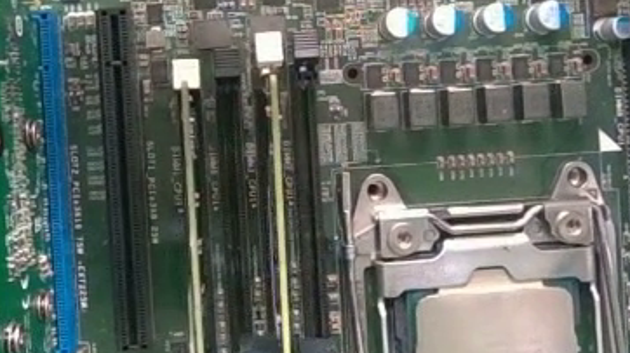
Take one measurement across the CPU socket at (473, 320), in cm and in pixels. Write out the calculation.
Physical size ≈ 7.4 cm
Edges: (352, 326), (620, 313)
Size in pixels = √((620 - 352)² + (326 - 313)²) = 268 px
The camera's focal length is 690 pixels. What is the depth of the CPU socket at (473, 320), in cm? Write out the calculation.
Depth = focal length · physical size / size in pixels = 690 · 7.4 / 268 = 19.1 cm
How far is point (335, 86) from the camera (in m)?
0.189
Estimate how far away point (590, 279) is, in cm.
18.5
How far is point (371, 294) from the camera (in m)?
0.186
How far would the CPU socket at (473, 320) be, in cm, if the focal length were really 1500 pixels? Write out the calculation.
Depth = focal length · physical size / size in pixels = 1500 · 7.4 / 268 = 41.4 cm
